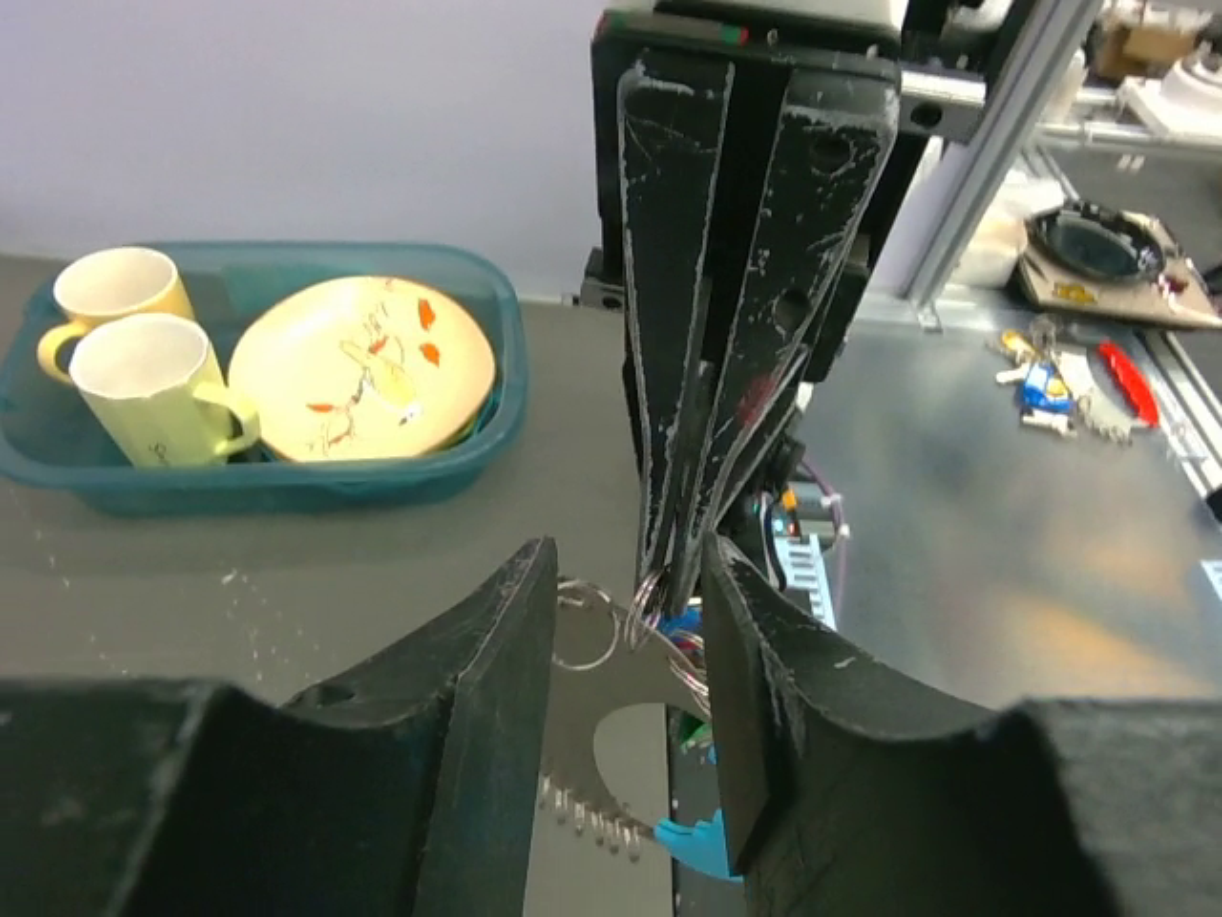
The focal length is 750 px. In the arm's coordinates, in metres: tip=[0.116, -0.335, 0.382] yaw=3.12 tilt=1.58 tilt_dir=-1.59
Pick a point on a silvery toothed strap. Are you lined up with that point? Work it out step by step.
Silvery toothed strap: pixel (613, 663)
Going straight down, the gripper lands at: (609, 666)
Gap right in the picture ≈ 0.002 m
Gap up in the picture ≈ 0.000 m
Picture right, in the arm's axes = (cos(yaw), sin(yaw)) = (cos(3.12), sin(3.12)) = (-1.000, 0.022)
Picture up, in the arm's axes = (-sin(yaw), cos(yaw)) = (-0.022, -1.000)
Move = gap right · picture right + gap up · picture up = 0.002 · (-1.000, 0.022) + 0.000 · (-0.022, -1.000) = (-0.002, 0.000) m
Target = tip + move = (0.116, -0.335) + (-0.002, 0.000) = (0.114, -0.335) m
Distance to move = √((-0.002)² + 0.000²) = 0.002 m
Lined up (within 0.02 m)? 0.002 < 0.02, so yes
